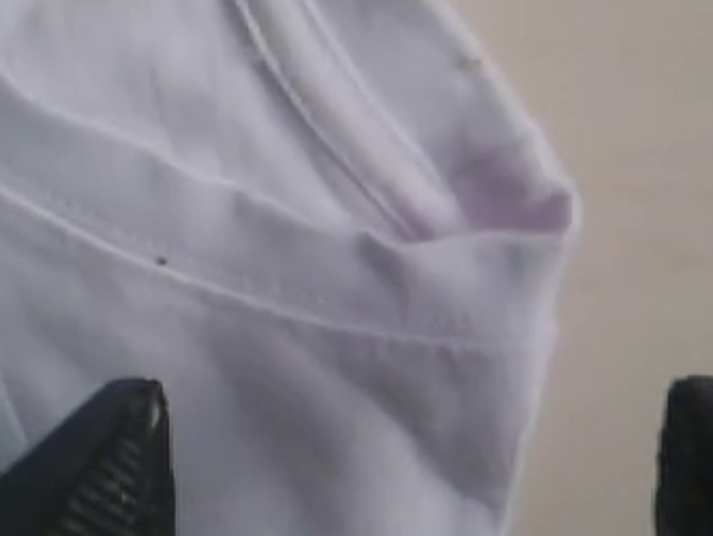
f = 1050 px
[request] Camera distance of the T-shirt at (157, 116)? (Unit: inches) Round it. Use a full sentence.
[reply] The z-distance from the camera to the T-shirt at (157, 116) is 6 inches.
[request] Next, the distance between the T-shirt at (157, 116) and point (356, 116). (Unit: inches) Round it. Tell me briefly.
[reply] Straight-line distance, the T-shirt at (157, 116) to point (356, 116): 1 inch.
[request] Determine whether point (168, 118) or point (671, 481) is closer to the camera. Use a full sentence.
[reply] Comparing point (168, 118) with point (671, 481), the nearer to the camera is point (671, 481).
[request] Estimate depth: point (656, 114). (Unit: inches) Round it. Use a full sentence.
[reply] Point (656, 114) sits 6 inches from the camera.
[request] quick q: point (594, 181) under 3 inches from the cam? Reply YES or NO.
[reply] NO
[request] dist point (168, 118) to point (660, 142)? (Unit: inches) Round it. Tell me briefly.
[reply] Straight-line distance, point (168, 118) to point (660, 142): 3 inches.
